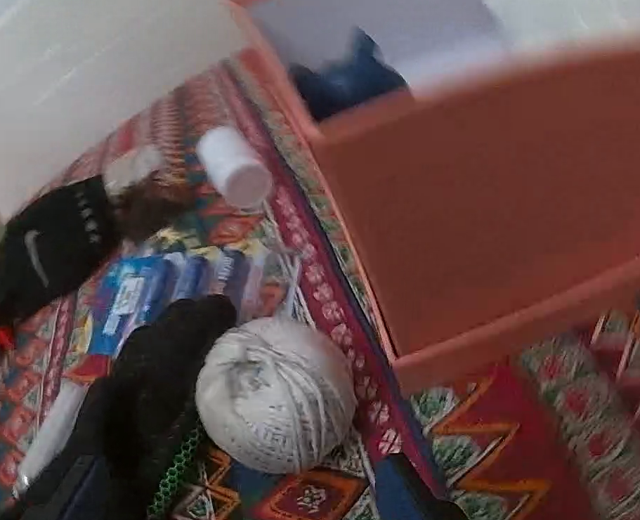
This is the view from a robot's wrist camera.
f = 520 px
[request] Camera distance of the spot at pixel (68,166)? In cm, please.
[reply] around 68.1 cm
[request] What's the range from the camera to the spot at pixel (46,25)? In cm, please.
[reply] around 55.9 cm
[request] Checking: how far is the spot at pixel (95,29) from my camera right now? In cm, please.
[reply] around 58.8 cm
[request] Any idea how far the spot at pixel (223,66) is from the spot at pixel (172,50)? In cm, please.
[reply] around 8.0 cm
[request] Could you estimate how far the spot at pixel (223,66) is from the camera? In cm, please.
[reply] around 64.5 cm
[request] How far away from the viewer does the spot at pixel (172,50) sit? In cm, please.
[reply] around 64.2 cm
